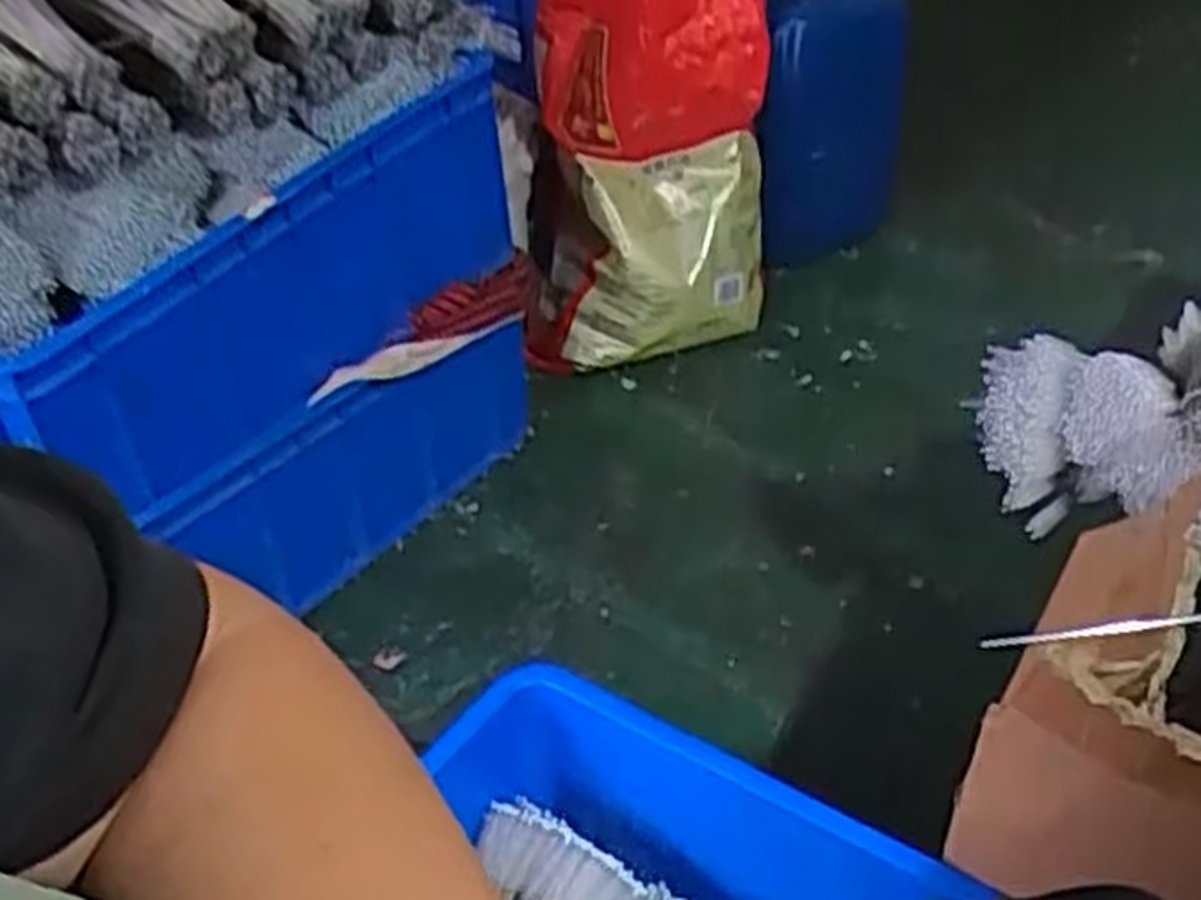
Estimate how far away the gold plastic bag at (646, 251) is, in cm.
165.2
